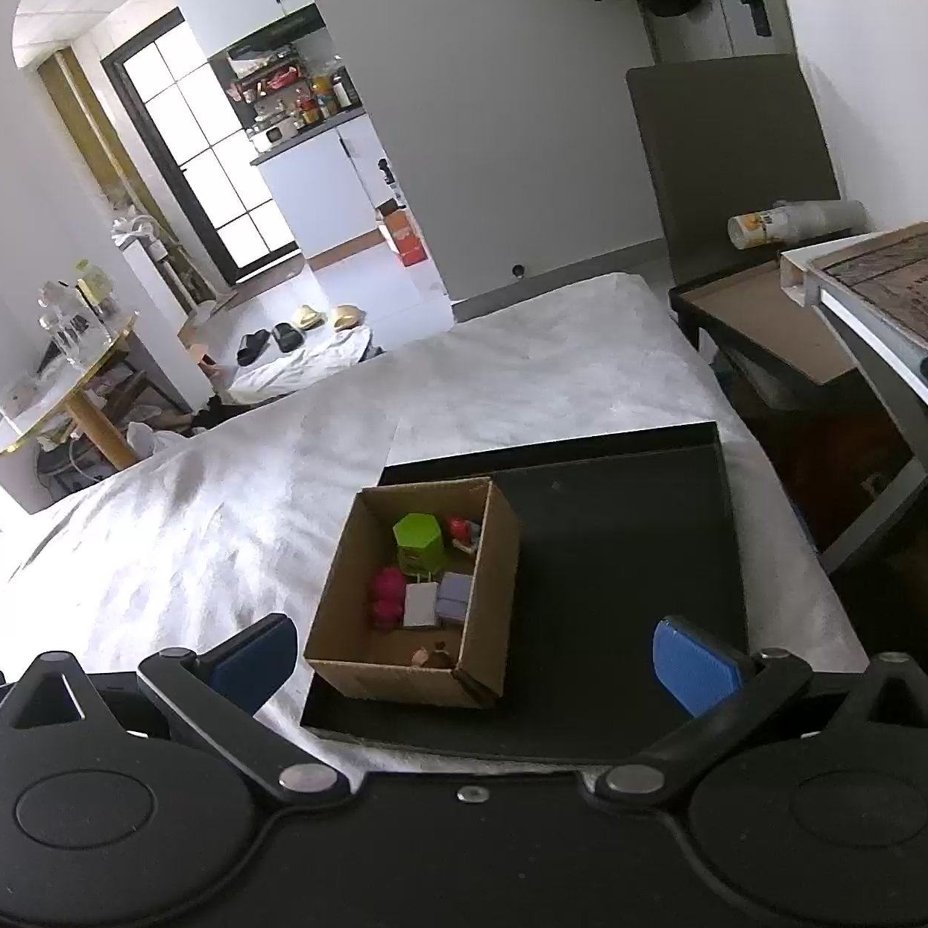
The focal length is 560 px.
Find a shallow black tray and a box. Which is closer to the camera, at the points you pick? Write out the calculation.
Shallow black tray: at (625, 519), depth ≈ 54.6 cm
Box: at (393, 677), depth ≈ 43.2 cm
Comparison: 43.2 < 54.6
Closer to the camera: box
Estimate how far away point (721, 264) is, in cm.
86.4
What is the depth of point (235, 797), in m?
0.051
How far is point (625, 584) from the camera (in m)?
0.500
